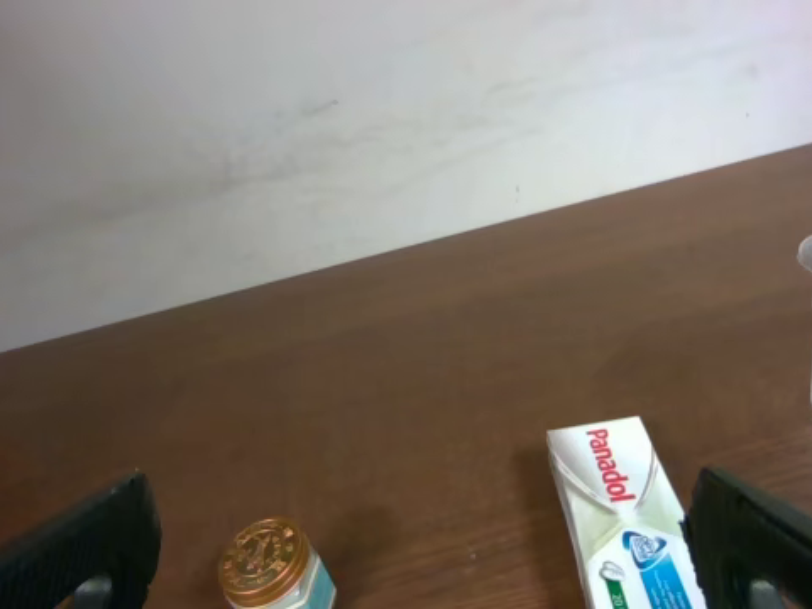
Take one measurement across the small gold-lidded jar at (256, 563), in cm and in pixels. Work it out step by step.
Real span ~ 4.5 cm
Endpoints: (219, 563), (322, 563)
Apparent span = 322 - 219 = 103 px
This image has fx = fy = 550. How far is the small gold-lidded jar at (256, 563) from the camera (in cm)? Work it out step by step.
Distance from the camera = focal length * real span / apparent span = 550 * 4.5 / 103 = 24.0 cm
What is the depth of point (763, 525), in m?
0.075
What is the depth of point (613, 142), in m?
0.604
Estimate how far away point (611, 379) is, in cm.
36.6
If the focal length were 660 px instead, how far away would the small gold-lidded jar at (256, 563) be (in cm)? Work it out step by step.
Distance from the camera = focal length * real span / apparent span = 660 * 4.5 / 103 = 28.8 cm
